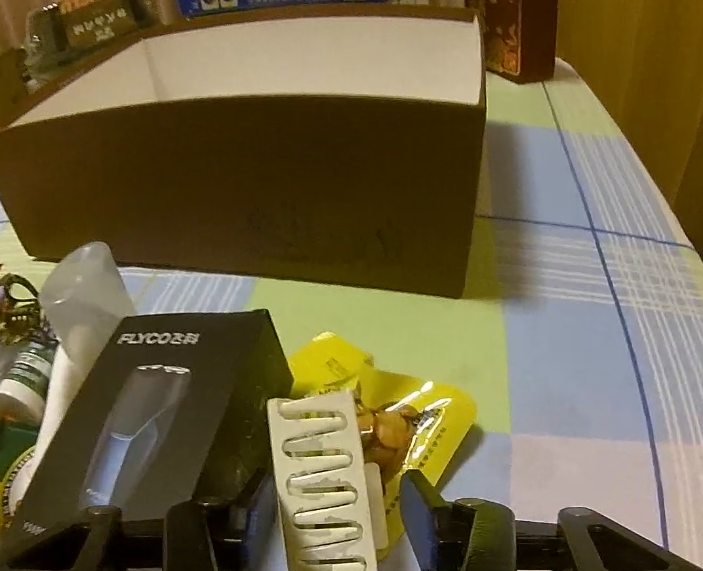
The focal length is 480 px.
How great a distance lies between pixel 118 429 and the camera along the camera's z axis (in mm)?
161

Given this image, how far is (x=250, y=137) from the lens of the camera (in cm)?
23.0

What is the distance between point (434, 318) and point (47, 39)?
629mm

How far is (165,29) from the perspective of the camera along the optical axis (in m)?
0.43

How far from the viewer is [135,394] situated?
174 millimetres

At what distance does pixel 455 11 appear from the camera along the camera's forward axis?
0.37m

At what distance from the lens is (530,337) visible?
248mm

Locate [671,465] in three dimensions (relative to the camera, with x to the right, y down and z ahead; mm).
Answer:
(152, 78, 184)

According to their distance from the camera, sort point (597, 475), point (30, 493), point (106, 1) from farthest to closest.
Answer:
point (106, 1), point (597, 475), point (30, 493)

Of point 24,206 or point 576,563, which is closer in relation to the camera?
point 576,563

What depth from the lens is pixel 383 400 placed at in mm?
200

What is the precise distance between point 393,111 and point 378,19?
24.5 cm

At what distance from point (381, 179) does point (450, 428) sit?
119 mm

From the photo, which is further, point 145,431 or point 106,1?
point 106,1

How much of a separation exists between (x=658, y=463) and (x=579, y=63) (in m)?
0.65

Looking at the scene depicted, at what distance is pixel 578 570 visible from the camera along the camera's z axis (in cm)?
6.1

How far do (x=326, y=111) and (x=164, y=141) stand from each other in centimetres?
9.0

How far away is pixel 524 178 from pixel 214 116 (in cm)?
24.9

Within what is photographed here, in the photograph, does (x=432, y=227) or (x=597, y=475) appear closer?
(x=597, y=475)

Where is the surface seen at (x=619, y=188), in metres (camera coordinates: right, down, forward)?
(0.222, -0.088, 0.362)

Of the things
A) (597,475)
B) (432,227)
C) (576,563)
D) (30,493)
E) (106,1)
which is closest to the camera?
(576,563)

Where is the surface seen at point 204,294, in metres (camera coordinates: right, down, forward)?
(-0.089, 0.004, 0.289)

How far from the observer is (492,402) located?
220 mm
